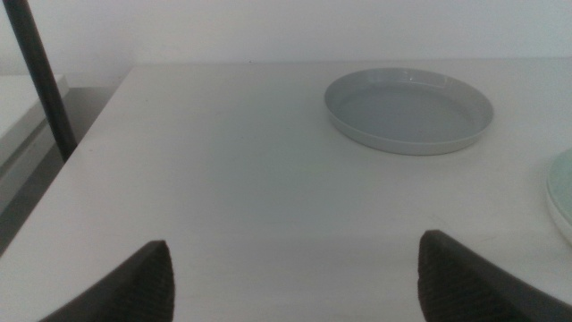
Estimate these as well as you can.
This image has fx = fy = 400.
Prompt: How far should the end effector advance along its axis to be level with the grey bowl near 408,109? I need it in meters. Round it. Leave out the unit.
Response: 0.38

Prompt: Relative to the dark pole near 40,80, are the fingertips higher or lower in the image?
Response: lower

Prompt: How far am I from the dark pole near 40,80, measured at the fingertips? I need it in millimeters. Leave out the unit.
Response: 389

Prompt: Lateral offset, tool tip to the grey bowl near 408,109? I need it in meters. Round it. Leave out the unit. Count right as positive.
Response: 0.14

